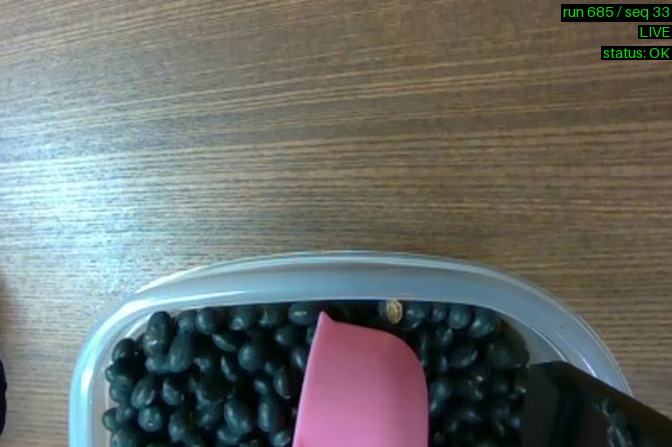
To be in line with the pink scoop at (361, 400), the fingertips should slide 2.3 centimeters to the right.
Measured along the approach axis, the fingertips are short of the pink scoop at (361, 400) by 3.6 centimeters.
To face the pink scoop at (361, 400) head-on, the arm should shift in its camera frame down.
